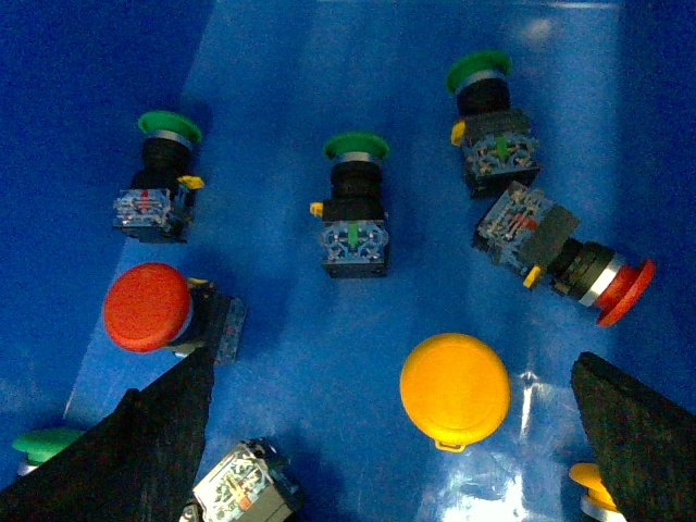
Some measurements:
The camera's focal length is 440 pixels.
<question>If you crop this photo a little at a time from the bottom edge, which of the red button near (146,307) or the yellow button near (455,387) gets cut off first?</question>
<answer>the yellow button</answer>
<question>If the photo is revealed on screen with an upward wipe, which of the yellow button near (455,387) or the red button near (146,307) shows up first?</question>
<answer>the yellow button</answer>
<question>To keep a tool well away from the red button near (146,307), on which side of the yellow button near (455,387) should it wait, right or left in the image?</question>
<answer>right</answer>
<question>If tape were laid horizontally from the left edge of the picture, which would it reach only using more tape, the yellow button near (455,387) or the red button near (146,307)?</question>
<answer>the yellow button</answer>
